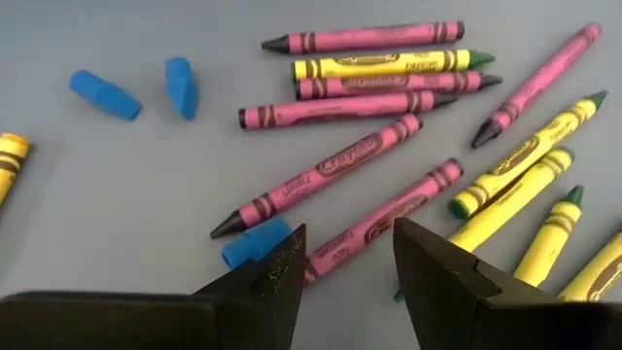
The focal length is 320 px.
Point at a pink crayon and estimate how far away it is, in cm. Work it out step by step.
Position in the image: (379, 142)
Opposite edges: (211, 237), (418, 121)
Span in pixels = √((418 - 211)² + (237 - 121)²) = 237 px
True span ≈ 9.2 cm
Depth = focal length × true span / span in pixels = 320 × 9.2 / 237 = 12.4 cm
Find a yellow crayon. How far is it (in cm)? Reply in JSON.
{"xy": [471, 198], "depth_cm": 11.7}
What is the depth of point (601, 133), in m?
0.14
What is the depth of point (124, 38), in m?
0.14
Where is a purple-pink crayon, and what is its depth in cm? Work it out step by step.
Position in the image: (400, 35)
Opposite edges: (261, 46), (464, 30)
Span in pixels = √((464 - 261)² + (46 - 30)²) = 204 px
True span ≈ 9.3 cm
Depth = focal length × true span / span in pixels = 320 × 9.3 / 204 = 14.6 cm
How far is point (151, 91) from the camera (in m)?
0.13
